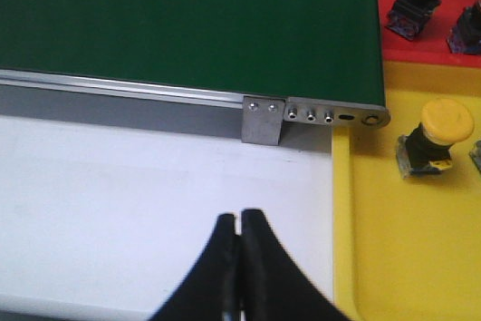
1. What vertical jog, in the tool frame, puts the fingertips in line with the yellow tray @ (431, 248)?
Down: 143 mm
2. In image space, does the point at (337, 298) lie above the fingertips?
No
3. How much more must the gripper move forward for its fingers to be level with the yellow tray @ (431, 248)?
198 mm
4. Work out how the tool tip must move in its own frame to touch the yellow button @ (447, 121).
Right: 148 mm, then down: 40 mm, then forward: 208 mm
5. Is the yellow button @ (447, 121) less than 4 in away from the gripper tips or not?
No
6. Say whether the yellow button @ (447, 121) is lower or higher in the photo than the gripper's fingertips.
Higher
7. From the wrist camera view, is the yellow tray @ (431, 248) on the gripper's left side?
No
